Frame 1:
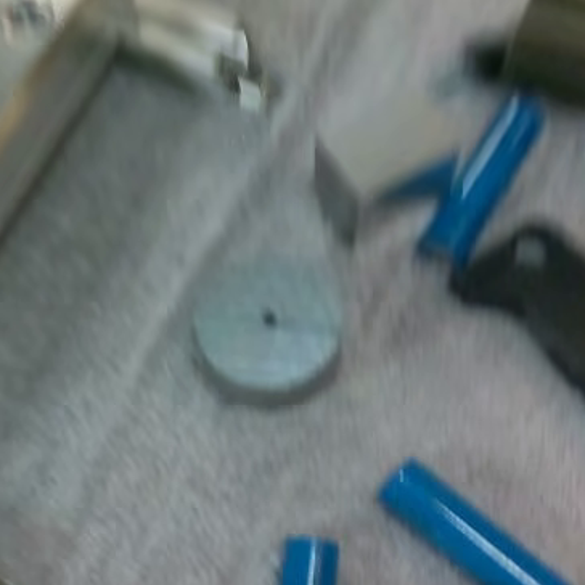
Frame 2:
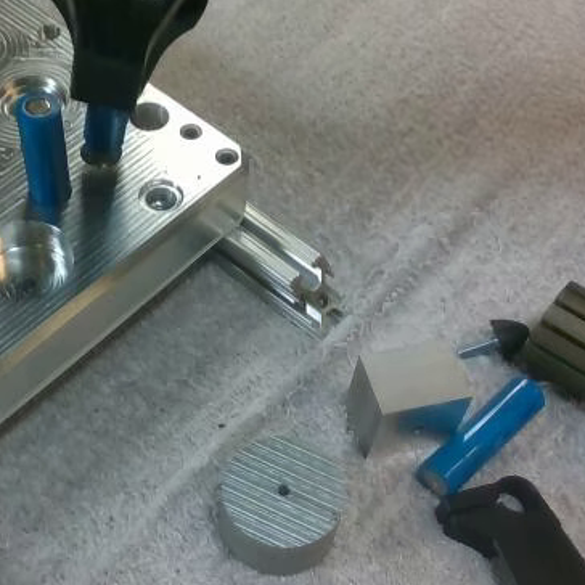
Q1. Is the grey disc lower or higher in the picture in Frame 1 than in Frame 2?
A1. Higher.

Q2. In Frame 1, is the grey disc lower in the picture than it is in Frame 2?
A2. No.

